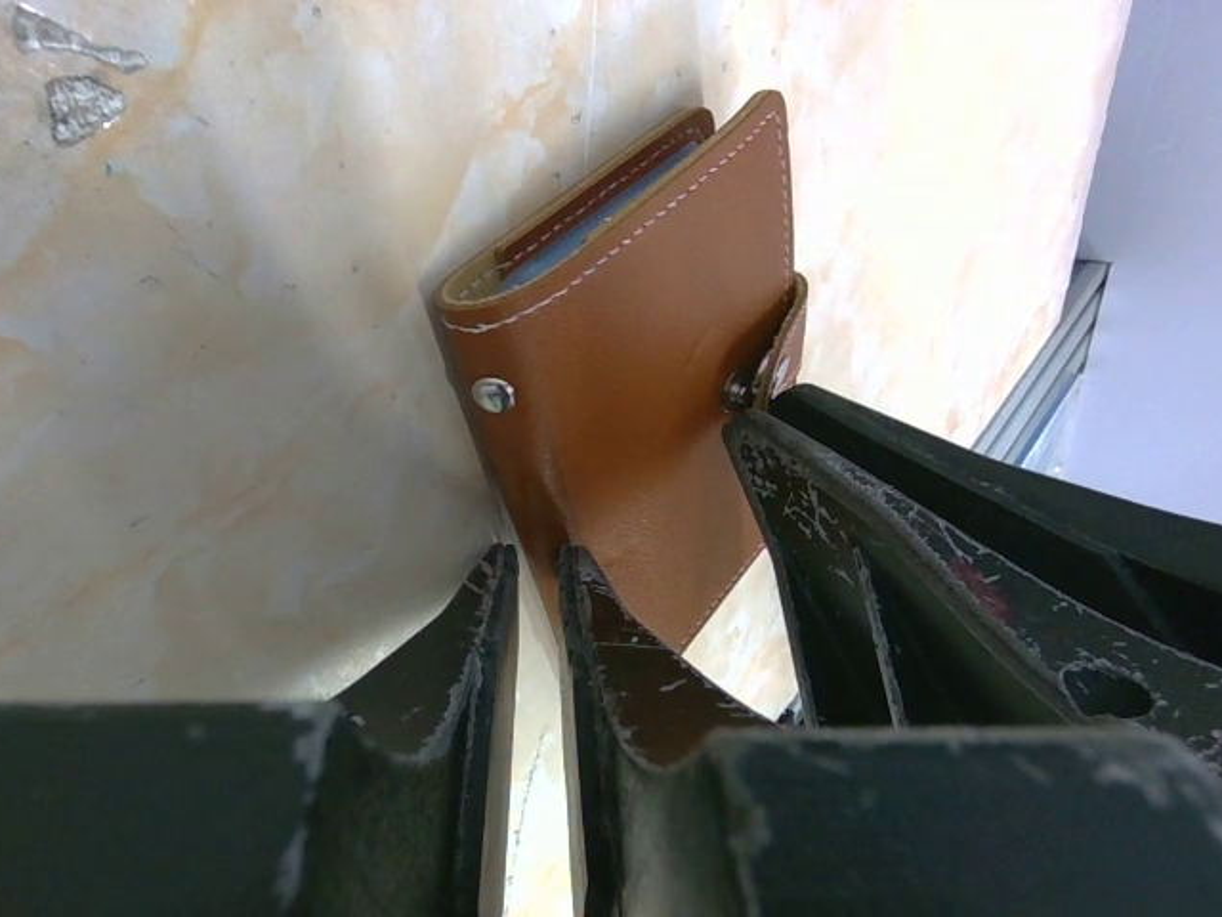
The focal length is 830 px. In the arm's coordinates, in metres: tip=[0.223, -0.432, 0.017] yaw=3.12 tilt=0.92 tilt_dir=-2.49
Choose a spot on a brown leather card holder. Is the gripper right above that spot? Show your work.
Brown leather card holder: pixel (625, 310)
Spot straight below the gripper: (534, 565)
Gap right in the picture ≈ 0.011 m
Gap up in the picture ≈ 0.045 m
Picture right, in the arm's axes = (cos(yaw), sin(yaw)) = (cos(3.12), sin(3.12)) = (-1.000, 0.022)
Picture up, in the arm's axes = (-sin(yaw), cos(yaw)) = (-0.022, -1.000)
Move = gap right × picture right + gap up × picture up = 0.011 × (-1.000, 0.022) + 0.045 × (-0.022, -1.000) = (-0.012, -0.045) m
New position = tip + move = (0.223, -0.432) + (-0.012, -0.045) = (0.211, -0.477) m
Length of the move = √((-0.012)² + (-0.045)²) = 0.047 m
Lined up (within 0.02 m)? 0.047 ≥ 0.02, so no
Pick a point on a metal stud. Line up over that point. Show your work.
Metal stud: pixel (489, 392)
Spot straight below the gripper: (534, 565)
Gap right in the picture ≈ -0.013 m
Gap up in the picture ≈ 0.035 m
Picture right, in the arm's axes = (cos(yaw), sin(yaw)) = (cos(3.12), sin(3.12)) = (-1.000, 0.022)
Picture up, in the arm's axes = (-sin(yaw), cos(yaw)) = (-0.022, -1.000)
Move = gap right × picture right + gap up × picture up = -0.013 × (-1.000, 0.022) + 0.035 × (-0.022, -1.000) = (0.012, -0.035) m
New position = tip + move = (0.223, -0.432) + (0.012, -0.035) = (0.235, -0.467) m
Length of the move = √(0.012² + (-0.035)²) = 0.037 m
Lined up to begin with (within 0.02 m)? 0.037 ≥ 0.02, so no
